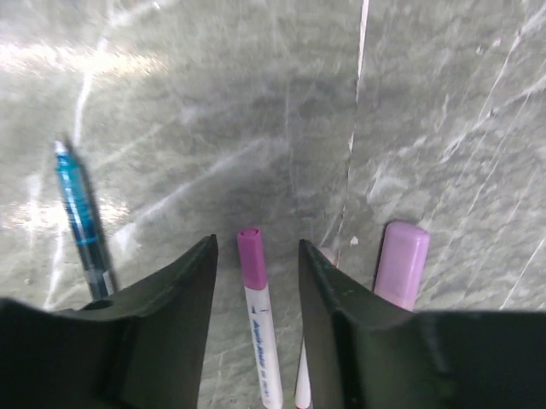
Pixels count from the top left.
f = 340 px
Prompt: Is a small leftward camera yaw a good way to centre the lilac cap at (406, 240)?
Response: no

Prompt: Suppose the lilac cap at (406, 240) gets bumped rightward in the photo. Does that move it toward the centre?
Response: no

